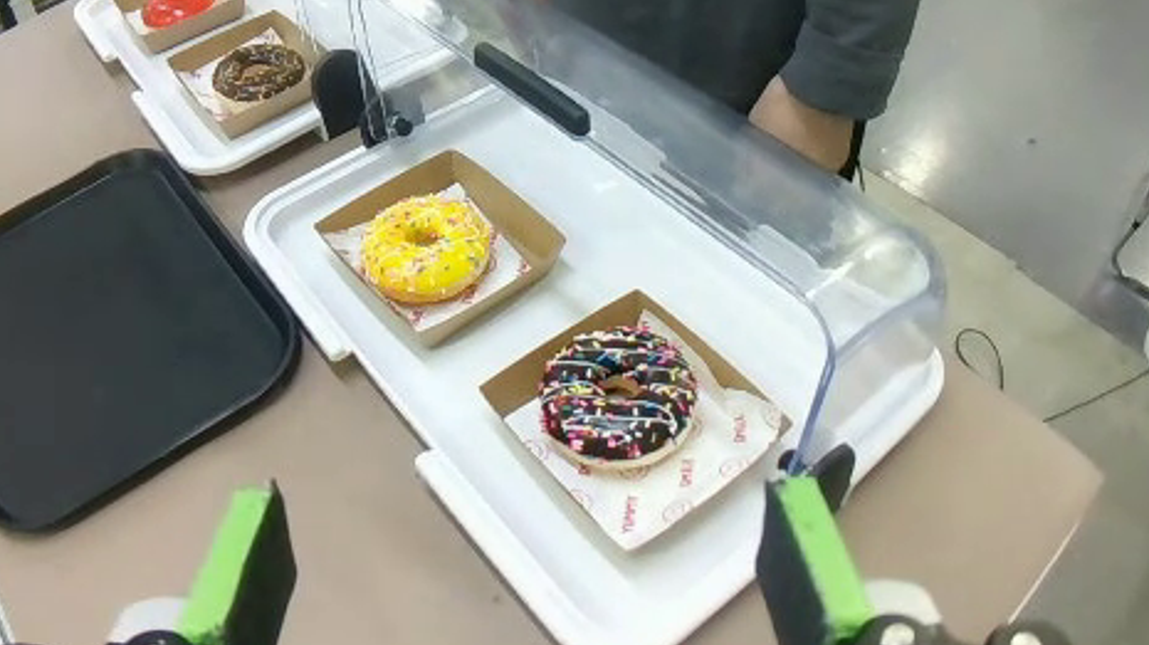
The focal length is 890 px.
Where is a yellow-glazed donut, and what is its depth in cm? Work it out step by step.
Position in the image: (426, 245)
Endpoints: (361, 249), (490, 249)
Size in pixels = 490 - 361 = 129 px
Real size ~ 9.0 cm
Distance = focal length * real size / size in pixels = 890 * 9.0 / 129 = 62.1 cm
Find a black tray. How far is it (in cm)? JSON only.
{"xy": [107, 329], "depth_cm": 63.7}
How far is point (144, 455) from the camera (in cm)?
55.3
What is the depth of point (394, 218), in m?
0.634
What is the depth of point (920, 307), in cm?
38.6
